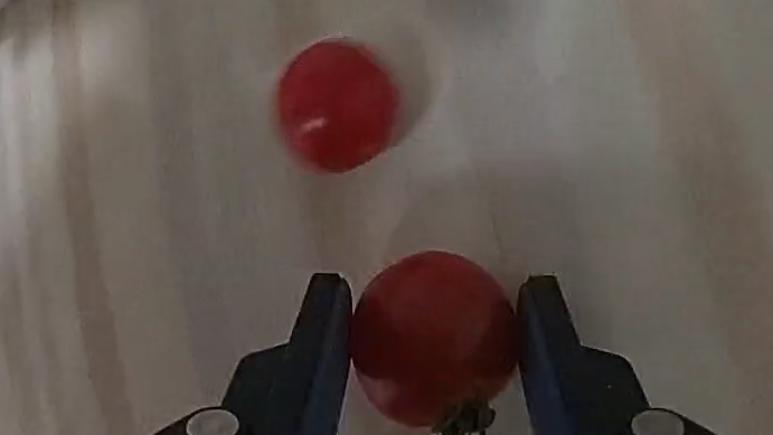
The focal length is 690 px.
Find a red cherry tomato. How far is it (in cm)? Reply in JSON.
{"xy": [433, 336], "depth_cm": 11.1}
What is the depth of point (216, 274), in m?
0.15
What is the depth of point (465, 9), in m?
0.14
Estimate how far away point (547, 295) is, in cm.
11.1
